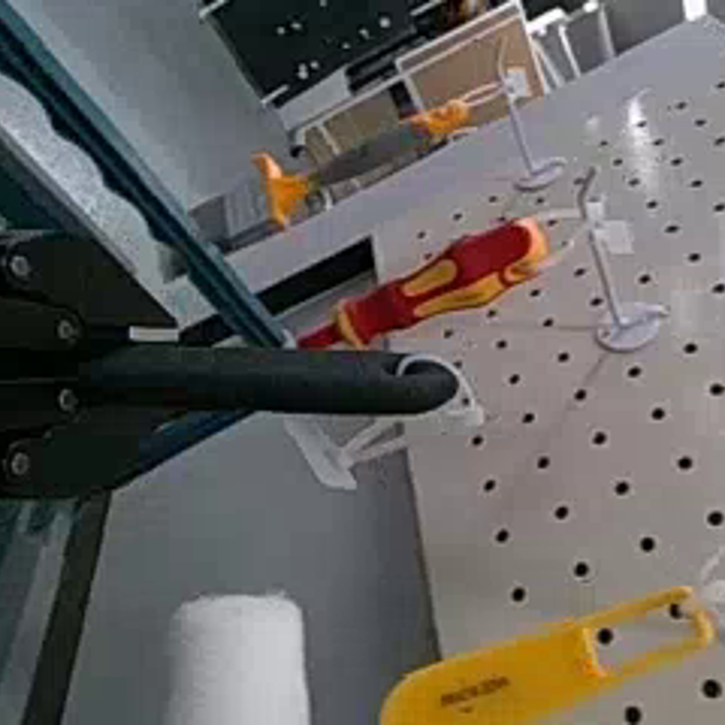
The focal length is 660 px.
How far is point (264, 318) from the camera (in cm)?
23.7
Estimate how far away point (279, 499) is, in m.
0.422
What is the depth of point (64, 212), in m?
0.343
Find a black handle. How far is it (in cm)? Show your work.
Position in the image: (155, 376)
Edges: (79, 374), (457, 386)
Apparent size = √((457 − 79)² + (386 − 374)²) = 378 px
Physical size ≈ 7.2 cm
Distance from the camera = focal length × physical size ÷ apparent size = 660 × 7.2 ÷ 378 = 12.6 cm
